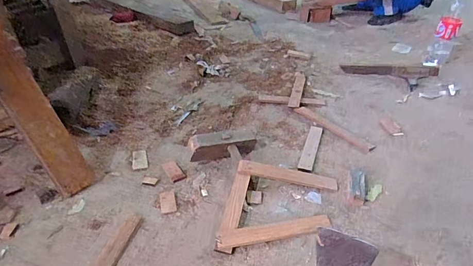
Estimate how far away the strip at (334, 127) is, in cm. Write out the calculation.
Opposite edges: (295, 108), (371, 150)
True span: about 27.3 cm
Span in pixels = sqrt((371 - 295)^2 + (150 - 108)^2) = 87 px
Focal length: about 340 px
Distance = focal length * true span / span in pixels = 340 * 27.3 / 87 = 106.7 cm
